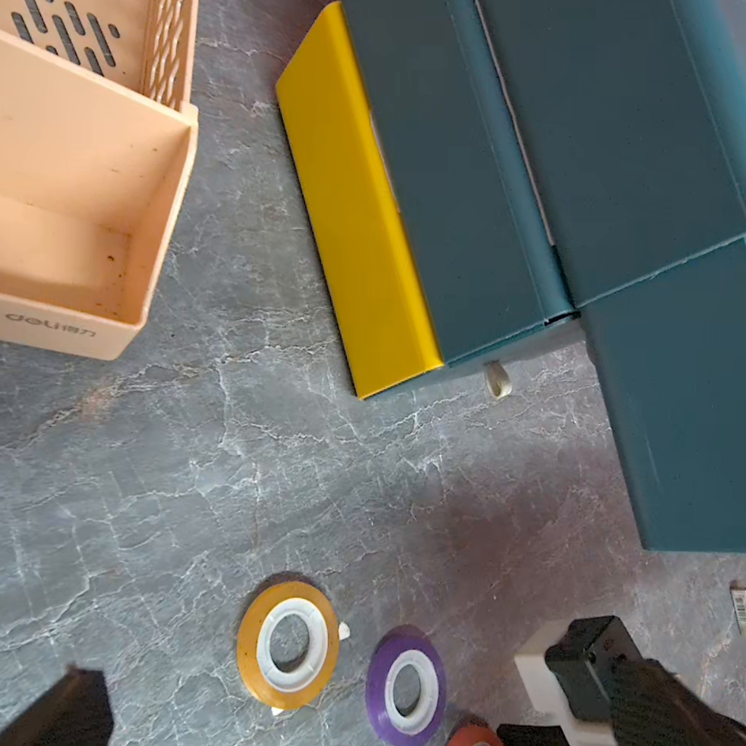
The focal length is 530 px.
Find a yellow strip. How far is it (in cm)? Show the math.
Location: (323, 101)
Endpoints: (304, 41), (401, 381)
Size in the image = sqrt((401 - 304)^2 + (381 - 41)^2) = 354 px
True size ≈ 19.5 cm
Distance = focal length * true size / size in the image = 530 * 19.5 / 354 = 29.2 cm
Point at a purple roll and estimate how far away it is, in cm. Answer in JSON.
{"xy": [407, 654], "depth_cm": 30.5}
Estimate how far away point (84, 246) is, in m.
0.249
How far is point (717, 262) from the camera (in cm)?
17.4
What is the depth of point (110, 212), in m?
0.243
